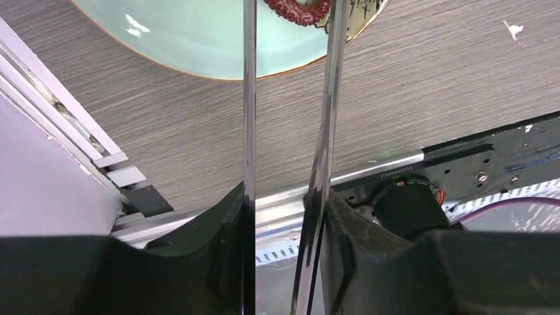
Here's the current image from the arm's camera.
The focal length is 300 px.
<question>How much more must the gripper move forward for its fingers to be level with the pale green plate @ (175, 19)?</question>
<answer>Still 85 mm.</answer>
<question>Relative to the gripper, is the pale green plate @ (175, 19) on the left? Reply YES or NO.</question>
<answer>YES</answer>
